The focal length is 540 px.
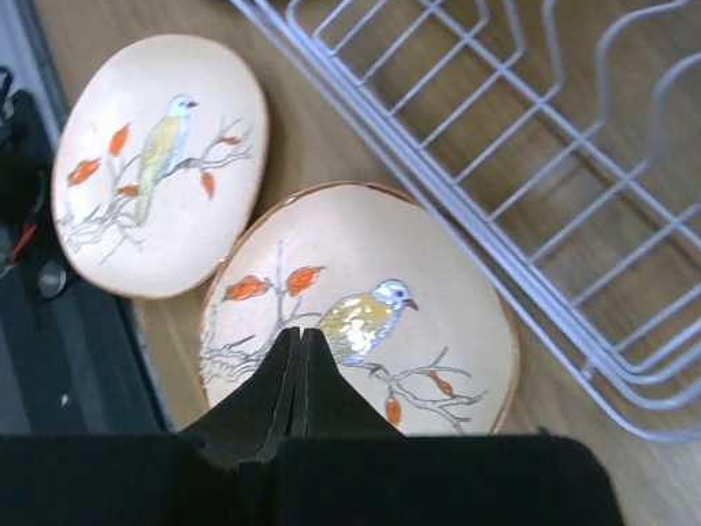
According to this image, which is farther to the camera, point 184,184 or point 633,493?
point 184,184

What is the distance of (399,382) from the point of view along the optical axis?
1.035 feet

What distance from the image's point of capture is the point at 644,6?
29.8cm

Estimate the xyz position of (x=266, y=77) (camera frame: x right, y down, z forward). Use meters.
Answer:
(-0.061, -0.134, 0.388)

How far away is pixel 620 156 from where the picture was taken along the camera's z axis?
0.963 feet

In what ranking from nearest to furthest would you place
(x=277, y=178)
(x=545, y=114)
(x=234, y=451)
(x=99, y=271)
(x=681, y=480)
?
1. (x=234, y=451)
2. (x=681, y=480)
3. (x=545, y=114)
4. (x=277, y=178)
5. (x=99, y=271)

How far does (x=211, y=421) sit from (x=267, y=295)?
272 mm

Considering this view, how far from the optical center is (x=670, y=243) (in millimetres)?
280

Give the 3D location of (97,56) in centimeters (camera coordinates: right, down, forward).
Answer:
(-22.1, -18.0, 45.7)

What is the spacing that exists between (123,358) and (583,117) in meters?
0.356

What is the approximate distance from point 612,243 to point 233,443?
0.269 meters

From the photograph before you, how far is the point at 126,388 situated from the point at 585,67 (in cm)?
37.8

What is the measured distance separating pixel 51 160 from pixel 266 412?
18.16 inches

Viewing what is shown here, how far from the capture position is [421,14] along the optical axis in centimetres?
34.0

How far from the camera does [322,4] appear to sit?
37.4 cm

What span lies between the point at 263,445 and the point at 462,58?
0.309 metres

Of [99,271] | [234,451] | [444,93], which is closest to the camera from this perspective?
[234,451]

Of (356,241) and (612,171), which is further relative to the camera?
(356,241)

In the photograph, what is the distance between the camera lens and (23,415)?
1.439ft

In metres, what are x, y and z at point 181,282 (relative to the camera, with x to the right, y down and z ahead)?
(-0.118, 0.014, 0.369)

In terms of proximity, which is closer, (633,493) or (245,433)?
(245,433)

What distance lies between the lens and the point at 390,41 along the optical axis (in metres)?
0.346

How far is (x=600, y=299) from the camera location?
0.948ft
